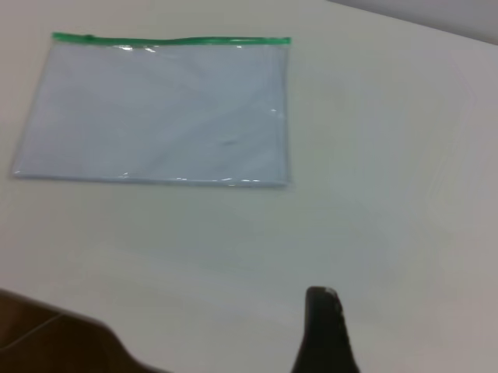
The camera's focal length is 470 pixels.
Prompt: Could you tell me the width of the whole bag located at (x=156, y=109)? Reply in plain English.
Response: Maybe 31 centimeters.

